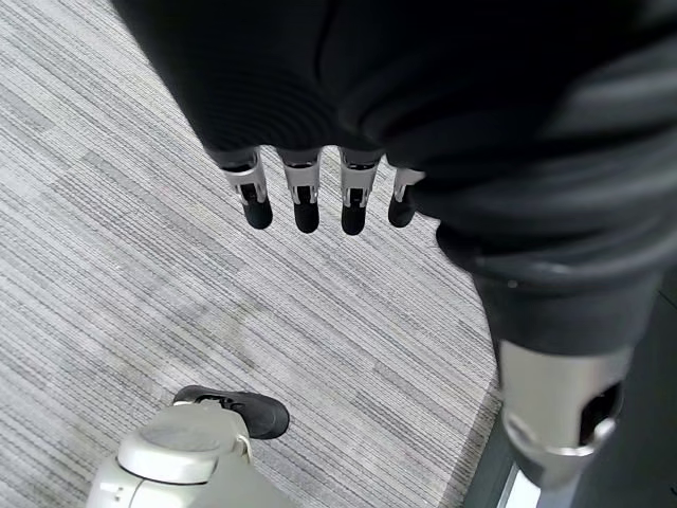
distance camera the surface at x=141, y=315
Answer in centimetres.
approximately 55.6 cm
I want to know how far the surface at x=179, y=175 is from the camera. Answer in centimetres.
approximately 63.0 cm
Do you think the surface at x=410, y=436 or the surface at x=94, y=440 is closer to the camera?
the surface at x=94, y=440
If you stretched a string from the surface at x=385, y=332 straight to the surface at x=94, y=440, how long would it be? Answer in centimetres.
approximately 50.7 cm
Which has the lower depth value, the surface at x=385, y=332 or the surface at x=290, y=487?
the surface at x=290, y=487
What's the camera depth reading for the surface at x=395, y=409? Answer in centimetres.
approximately 63.8 cm
